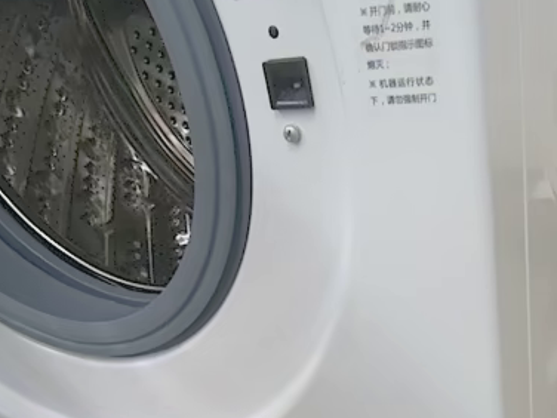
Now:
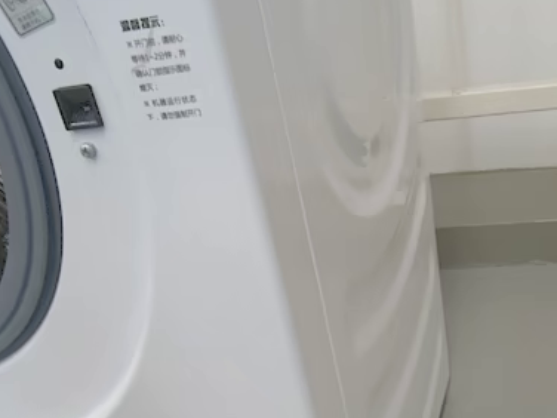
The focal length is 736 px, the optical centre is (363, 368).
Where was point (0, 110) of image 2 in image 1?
[201, 81]
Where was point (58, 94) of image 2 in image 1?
[267, 66]
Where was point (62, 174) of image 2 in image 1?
[259, 155]
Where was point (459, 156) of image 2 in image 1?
out of view
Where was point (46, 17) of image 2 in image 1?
out of view
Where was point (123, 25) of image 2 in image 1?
out of view
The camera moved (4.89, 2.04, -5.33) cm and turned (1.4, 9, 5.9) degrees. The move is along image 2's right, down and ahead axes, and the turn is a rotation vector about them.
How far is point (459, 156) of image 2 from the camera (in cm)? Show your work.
Match in image 1: out of view, so can't triangulate
Depth by eye ≈ 122.0 cm
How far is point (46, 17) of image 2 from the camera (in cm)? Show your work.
Match in image 1: out of view, so can't triangulate
Depth by eye ≈ 35.0 cm
